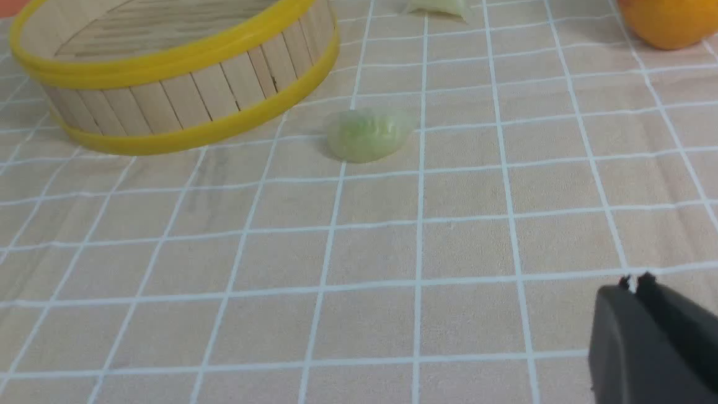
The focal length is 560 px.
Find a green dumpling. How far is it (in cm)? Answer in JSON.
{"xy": [367, 131], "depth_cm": 33.2}
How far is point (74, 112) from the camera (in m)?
0.36
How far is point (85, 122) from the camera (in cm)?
36.7
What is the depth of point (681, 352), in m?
0.09
